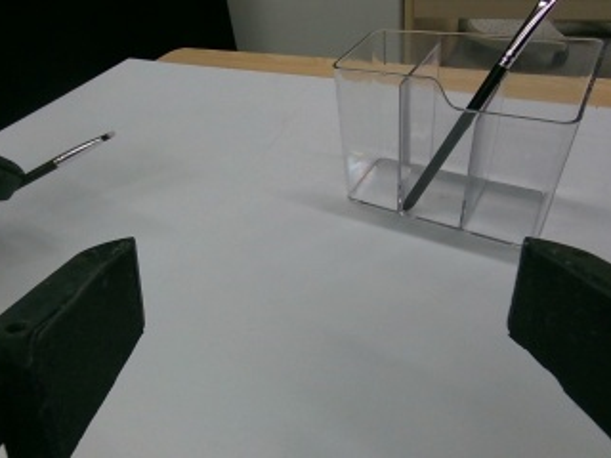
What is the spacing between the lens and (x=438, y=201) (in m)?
0.26

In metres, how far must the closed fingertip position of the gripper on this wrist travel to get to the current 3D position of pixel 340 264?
0.15

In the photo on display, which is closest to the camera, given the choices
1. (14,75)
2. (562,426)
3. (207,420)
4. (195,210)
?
(562,426)

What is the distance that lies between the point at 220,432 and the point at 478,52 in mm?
256

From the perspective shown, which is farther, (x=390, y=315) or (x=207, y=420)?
(x=390, y=315)

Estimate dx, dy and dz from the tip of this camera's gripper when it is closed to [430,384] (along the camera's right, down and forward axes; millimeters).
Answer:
(56, 66, 89)

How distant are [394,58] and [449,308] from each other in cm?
16.1

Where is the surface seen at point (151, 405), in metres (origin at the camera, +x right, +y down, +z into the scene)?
(-0.080, 0.092, 0.211)

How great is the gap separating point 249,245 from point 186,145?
167 mm

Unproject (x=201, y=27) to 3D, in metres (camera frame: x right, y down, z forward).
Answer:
(-0.383, -0.741, 1.503)

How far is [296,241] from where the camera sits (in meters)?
0.28

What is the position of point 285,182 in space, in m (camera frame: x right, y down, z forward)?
(-0.016, -0.038, 0.336)

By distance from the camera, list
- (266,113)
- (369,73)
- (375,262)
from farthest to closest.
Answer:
1. (266,113)
2. (375,262)
3. (369,73)

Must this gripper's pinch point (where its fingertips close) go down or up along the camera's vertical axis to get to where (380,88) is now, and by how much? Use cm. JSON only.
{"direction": "up", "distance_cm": 8.6}

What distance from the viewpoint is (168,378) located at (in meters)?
0.22

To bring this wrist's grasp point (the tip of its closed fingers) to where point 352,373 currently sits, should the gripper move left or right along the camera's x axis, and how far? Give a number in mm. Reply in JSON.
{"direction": "right", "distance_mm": 20}

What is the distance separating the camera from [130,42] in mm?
1463

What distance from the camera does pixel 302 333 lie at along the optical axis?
23.2 cm

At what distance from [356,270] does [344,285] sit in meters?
0.01

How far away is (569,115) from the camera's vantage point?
239mm

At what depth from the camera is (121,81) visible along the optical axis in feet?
1.84

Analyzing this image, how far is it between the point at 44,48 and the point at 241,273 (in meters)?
1.36

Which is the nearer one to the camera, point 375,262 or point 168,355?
point 168,355

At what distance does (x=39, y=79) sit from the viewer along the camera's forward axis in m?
1.24

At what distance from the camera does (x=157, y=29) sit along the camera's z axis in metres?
1.53

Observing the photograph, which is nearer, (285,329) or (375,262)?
(285,329)

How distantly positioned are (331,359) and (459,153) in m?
0.13
